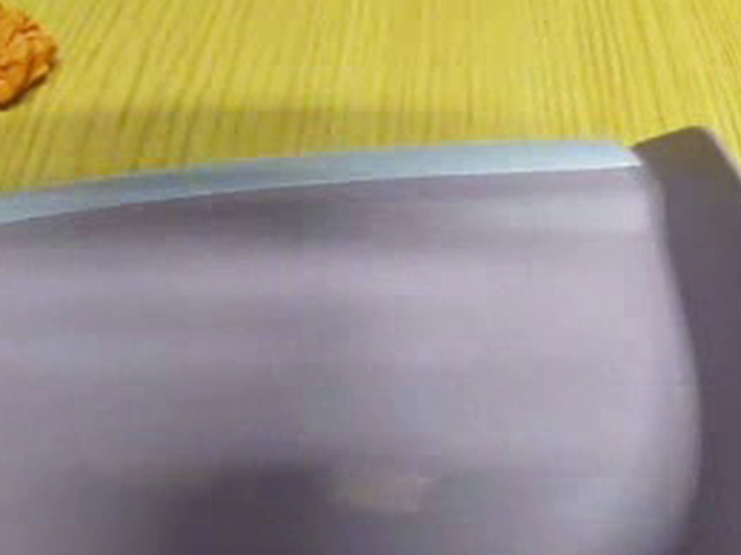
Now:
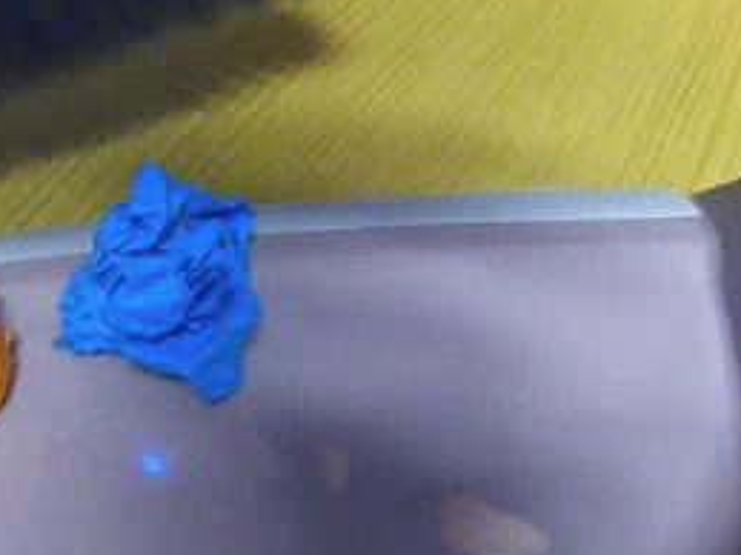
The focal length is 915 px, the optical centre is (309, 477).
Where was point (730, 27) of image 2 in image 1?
out of view
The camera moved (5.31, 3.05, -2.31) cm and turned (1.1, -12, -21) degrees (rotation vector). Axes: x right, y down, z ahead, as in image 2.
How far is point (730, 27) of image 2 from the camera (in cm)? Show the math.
In image 1: out of view, so can't triangulate
Depth ≈ 22.4 cm
